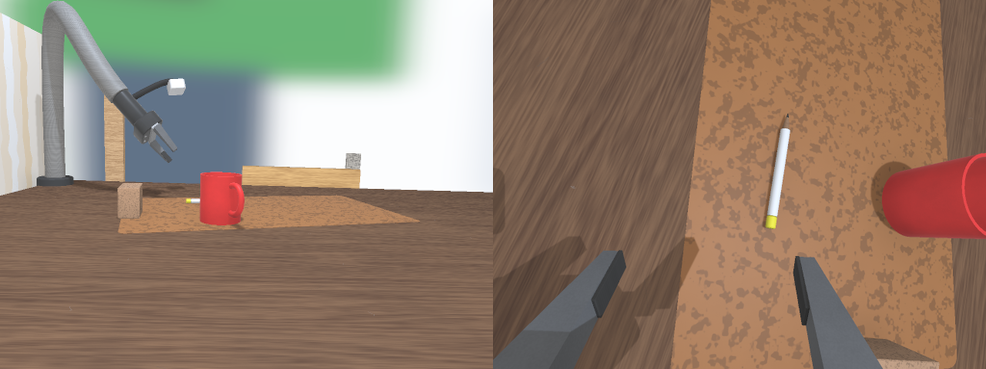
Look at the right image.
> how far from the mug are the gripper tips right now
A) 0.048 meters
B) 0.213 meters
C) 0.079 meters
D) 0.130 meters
B) 0.213 meters
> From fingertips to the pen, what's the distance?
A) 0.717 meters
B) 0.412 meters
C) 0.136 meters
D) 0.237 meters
C) 0.136 meters
